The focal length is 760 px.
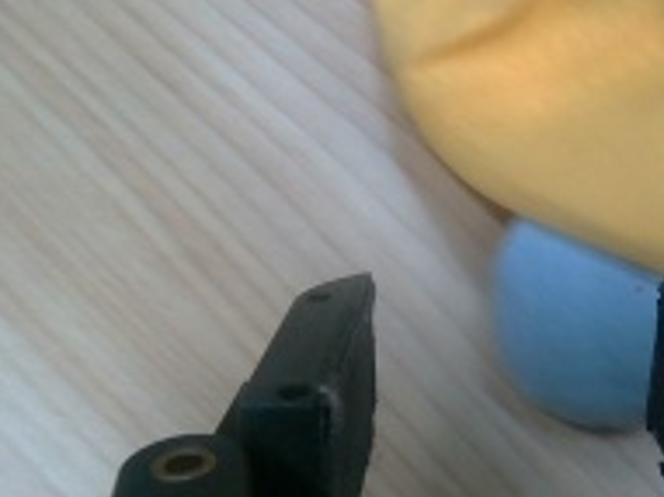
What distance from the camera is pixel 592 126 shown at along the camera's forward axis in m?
0.13

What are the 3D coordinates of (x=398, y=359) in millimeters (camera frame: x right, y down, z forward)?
(13, 21, 141)

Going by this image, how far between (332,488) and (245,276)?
0.08m

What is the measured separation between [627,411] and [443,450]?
3.4 centimetres

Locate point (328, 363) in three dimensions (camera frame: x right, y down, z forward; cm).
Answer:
(0.0, 1.2, 8.0)

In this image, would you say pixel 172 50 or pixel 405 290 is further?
pixel 172 50

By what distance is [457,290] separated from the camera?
0.481 feet

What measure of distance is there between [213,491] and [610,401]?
0.267 feet

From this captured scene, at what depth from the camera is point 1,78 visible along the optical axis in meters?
0.17

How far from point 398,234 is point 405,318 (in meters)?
0.02

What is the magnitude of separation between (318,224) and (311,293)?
5.5 cm

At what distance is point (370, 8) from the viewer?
174 millimetres

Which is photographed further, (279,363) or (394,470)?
(394,470)

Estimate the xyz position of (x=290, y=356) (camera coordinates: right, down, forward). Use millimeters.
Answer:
(-4, 12, 82)

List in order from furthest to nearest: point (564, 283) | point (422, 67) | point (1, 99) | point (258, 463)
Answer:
point (1, 99) → point (422, 67) → point (564, 283) → point (258, 463)

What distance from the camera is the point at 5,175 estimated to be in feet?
0.52

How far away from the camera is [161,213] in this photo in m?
0.15

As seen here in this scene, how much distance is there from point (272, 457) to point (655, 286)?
7.7 centimetres

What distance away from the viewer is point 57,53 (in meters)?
0.17

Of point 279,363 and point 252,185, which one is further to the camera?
point 252,185

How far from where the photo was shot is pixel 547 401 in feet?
0.42

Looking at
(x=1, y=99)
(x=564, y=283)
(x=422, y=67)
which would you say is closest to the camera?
(x=564, y=283)

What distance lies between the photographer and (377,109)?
0.535ft
